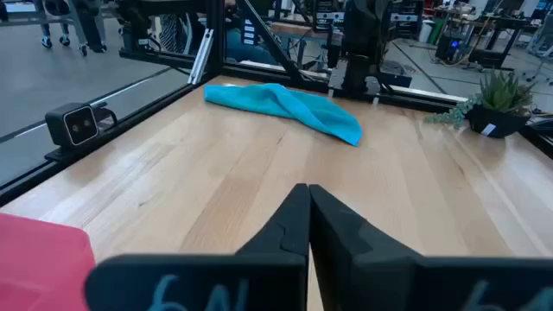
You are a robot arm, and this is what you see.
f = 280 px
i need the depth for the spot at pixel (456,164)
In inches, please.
17.7 in
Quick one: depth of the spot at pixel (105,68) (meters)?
3.254 m
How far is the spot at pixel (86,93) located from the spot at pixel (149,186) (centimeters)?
283.2 cm
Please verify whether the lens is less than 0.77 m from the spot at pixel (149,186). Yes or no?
Yes
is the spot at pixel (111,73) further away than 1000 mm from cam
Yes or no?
Yes
